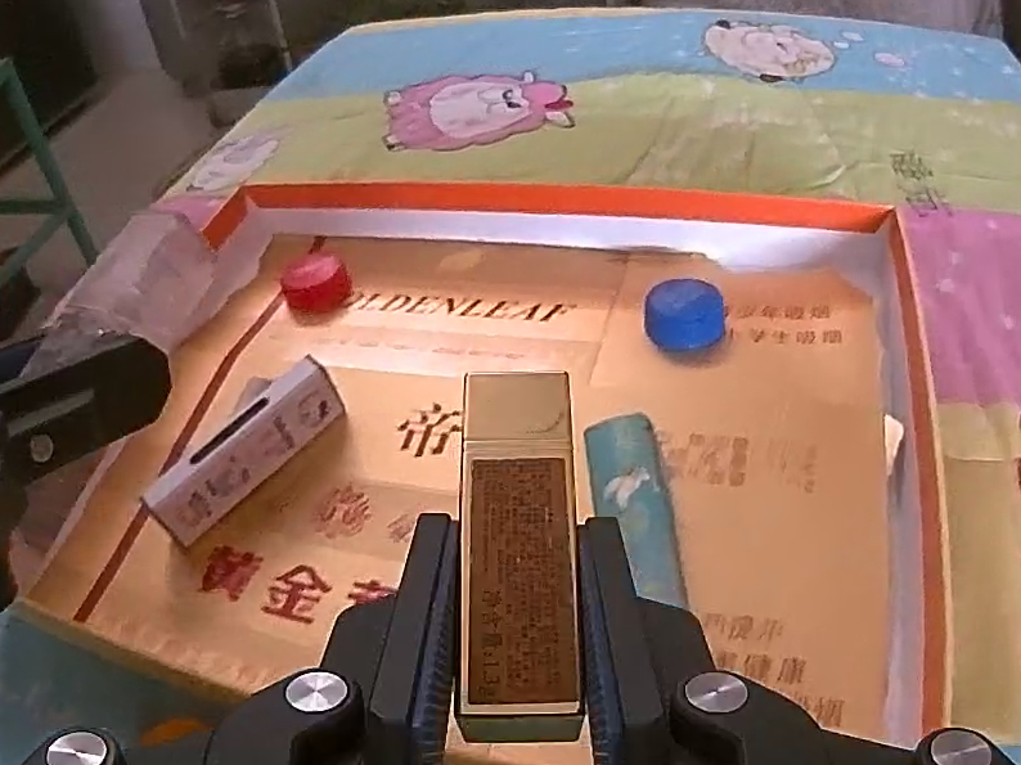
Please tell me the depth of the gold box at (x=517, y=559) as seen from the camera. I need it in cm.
11.0cm

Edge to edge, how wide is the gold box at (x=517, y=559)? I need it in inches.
0.6in

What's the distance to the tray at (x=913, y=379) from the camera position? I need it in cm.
23.6cm

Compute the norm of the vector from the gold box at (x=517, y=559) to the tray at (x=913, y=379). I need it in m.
0.180m

